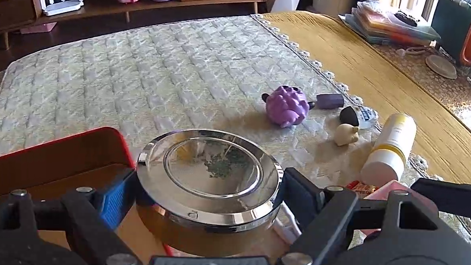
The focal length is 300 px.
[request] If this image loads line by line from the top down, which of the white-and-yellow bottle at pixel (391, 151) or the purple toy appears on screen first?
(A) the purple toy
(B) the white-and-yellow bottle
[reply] A
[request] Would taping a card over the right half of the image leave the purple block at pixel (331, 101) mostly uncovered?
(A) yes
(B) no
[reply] B
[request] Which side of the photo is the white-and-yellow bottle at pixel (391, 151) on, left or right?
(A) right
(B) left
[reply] A
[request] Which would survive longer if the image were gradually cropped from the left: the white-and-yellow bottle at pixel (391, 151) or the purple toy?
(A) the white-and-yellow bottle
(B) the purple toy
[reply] A
